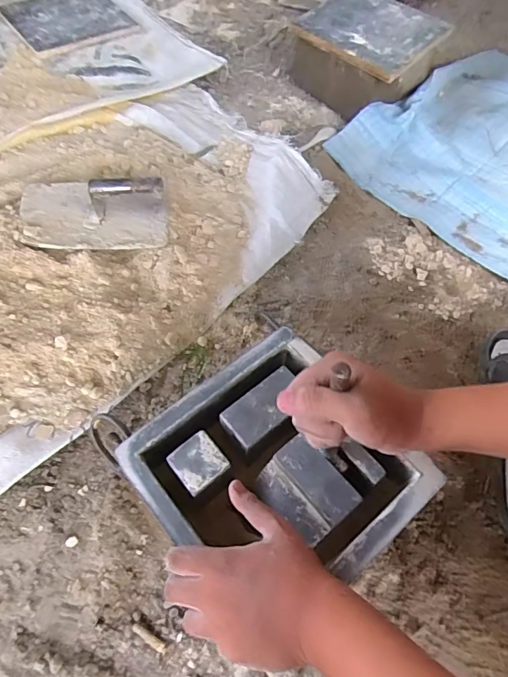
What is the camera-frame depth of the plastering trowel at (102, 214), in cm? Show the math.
Edges: (19, 218), (166, 213)
True size across the line of sight ≈ 22.7 cm
Apparent size = sqrt((166 - 19)^2 + (218 - 213)^2) = 147 px
Focal length ≈ 460 px
Depth = focal length * true size / apparent size = 460 * 22.7 / 147 = 71.0 cm
